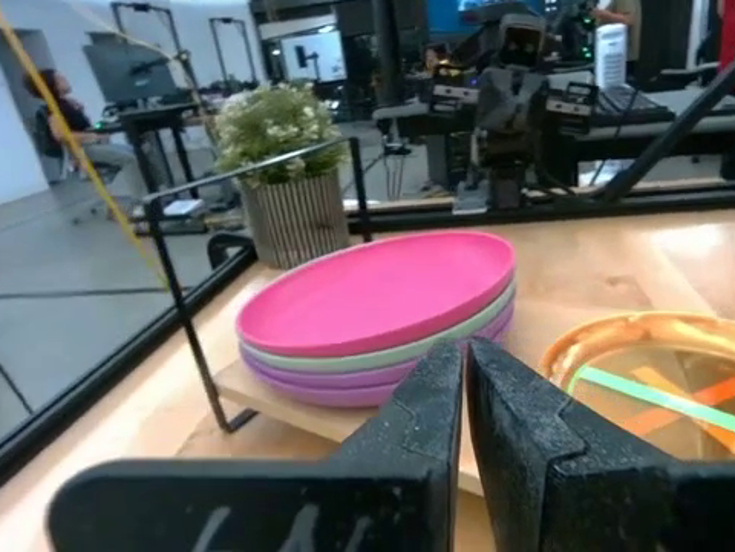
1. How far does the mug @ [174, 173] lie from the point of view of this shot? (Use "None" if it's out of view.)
None
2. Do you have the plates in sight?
yes
